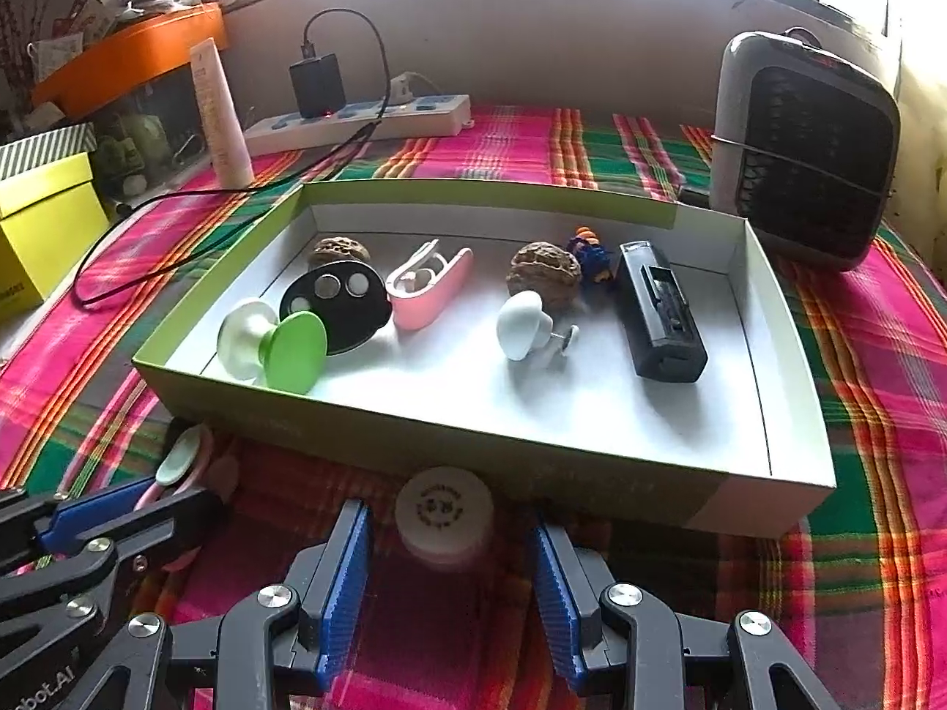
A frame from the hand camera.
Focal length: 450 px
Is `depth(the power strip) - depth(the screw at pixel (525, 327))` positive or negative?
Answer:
positive
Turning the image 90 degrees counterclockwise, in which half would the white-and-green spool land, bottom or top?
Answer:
bottom
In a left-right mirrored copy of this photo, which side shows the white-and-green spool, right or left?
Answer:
right
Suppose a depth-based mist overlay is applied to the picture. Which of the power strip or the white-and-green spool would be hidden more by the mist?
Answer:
the power strip
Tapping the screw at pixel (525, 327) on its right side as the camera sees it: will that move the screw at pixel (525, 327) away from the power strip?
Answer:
no
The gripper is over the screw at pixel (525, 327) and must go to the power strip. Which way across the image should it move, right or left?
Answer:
left
